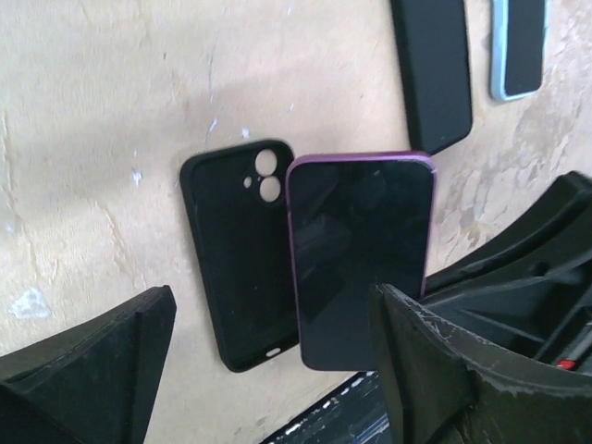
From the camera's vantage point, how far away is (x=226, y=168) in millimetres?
241

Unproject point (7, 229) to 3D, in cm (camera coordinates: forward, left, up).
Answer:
(18.9, 13.9, -0.4)

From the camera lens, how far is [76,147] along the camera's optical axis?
198 mm

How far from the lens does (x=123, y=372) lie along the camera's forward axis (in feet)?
0.33

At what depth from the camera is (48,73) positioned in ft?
0.61

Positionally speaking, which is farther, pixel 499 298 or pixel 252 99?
pixel 252 99

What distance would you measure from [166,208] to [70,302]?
2.83 inches

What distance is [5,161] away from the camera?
0.18m

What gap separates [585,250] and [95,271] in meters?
0.25

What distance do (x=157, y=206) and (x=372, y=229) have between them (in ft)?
0.40

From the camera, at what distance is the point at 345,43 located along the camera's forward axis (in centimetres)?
27.6

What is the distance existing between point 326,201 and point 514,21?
0.30m

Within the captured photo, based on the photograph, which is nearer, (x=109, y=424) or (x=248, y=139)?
(x=109, y=424)

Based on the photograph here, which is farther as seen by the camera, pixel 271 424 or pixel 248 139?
pixel 271 424

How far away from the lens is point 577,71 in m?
0.47

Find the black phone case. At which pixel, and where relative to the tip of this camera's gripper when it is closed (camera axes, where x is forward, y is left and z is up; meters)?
(236,259), offset (0.110, 0.030, 0.002)

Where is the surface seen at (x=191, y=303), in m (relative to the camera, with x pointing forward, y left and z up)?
(0.251, 0.066, -0.052)

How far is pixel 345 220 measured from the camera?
0.651 feet
